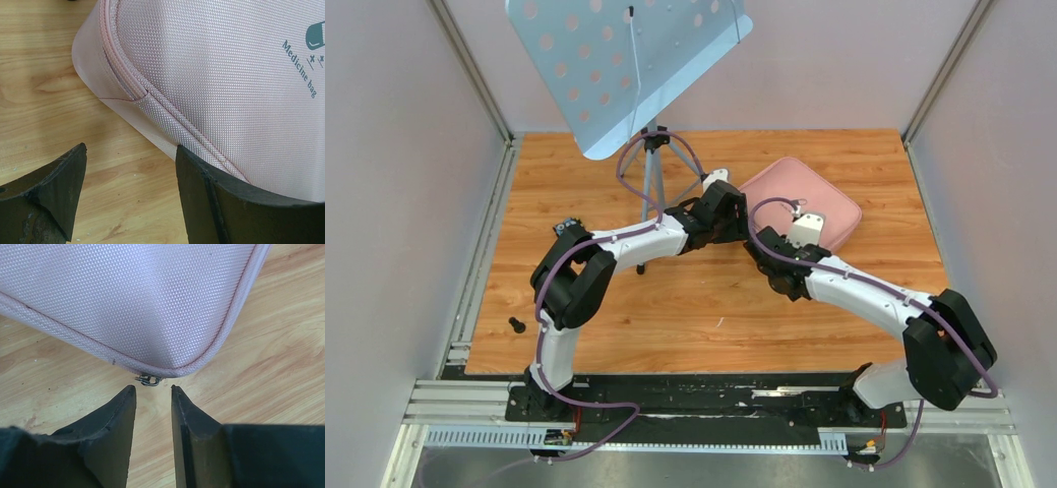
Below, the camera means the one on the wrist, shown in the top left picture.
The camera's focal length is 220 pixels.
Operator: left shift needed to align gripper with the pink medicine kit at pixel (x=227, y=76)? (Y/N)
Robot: N.
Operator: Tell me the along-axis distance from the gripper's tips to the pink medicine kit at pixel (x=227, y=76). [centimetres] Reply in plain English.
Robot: The axial distance from the jaws to the pink medicine kit at pixel (x=227, y=76) is 2.7 cm.
